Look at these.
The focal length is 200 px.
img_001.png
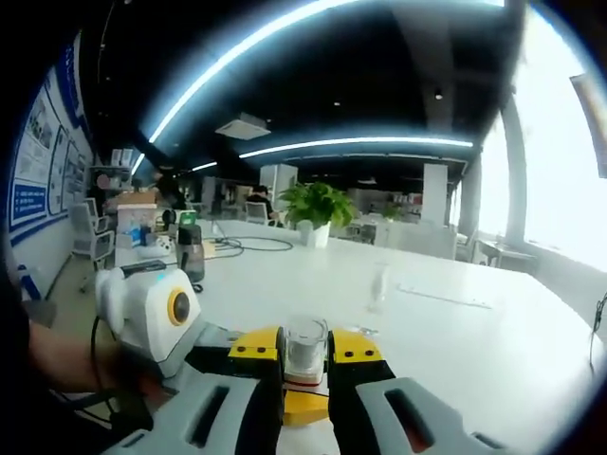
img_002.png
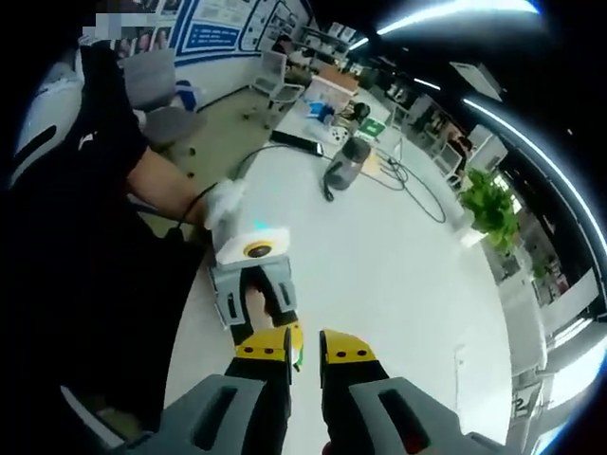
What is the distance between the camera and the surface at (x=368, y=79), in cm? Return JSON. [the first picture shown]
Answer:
{"estimate_cm": 201}
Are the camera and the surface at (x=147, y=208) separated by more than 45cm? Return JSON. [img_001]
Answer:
{"estimate": true}
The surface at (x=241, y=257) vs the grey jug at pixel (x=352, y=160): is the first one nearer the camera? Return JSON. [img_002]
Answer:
{"estimate": true}
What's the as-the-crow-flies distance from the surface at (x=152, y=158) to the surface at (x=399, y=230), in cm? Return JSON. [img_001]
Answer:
{"estimate_cm": 570}
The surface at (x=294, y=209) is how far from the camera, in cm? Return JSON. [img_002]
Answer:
{"estimate_cm": 40}
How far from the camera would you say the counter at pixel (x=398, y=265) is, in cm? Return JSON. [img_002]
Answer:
{"estimate_cm": 44}
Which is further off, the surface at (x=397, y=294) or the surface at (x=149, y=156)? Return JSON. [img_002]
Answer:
{"estimate": "surface at (x=397, y=294)"}
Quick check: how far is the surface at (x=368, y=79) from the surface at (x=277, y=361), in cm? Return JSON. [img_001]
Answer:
{"estimate_cm": 296}
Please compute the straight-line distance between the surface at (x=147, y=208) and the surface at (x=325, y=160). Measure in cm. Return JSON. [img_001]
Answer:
{"estimate_cm": 485}
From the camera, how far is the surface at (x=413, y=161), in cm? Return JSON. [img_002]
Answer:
{"estimate_cm": 111}
